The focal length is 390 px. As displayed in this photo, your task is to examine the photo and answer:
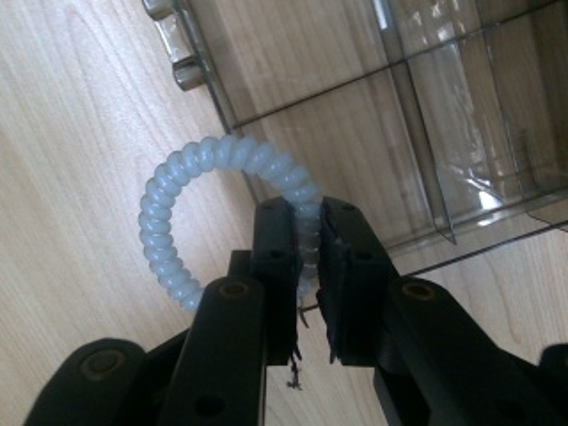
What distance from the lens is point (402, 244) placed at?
173 millimetres

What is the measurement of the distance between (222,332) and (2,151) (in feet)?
0.48

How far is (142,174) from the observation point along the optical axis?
0.16 meters

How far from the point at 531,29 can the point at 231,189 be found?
13.2cm

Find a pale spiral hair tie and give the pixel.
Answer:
(183, 190)

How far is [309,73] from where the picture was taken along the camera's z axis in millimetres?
151

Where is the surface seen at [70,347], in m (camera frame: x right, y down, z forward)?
(-0.102, 0.064, 0.177)

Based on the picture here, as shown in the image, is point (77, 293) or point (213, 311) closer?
point (213, 311)

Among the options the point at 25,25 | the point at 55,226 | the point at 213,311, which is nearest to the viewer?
the point at 213,311

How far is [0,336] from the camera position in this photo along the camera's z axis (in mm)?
173

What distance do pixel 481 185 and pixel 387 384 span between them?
0.404 ft

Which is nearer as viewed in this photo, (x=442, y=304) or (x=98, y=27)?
(x=442, y=304)

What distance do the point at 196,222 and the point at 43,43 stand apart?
0.09 metres

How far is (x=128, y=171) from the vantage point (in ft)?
0.52

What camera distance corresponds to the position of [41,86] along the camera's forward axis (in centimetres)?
14.6

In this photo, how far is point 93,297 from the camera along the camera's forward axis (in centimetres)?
17.1

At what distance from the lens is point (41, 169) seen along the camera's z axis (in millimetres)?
154

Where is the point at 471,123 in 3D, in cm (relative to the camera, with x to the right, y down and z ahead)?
(7.6, -3.6, 16.0)
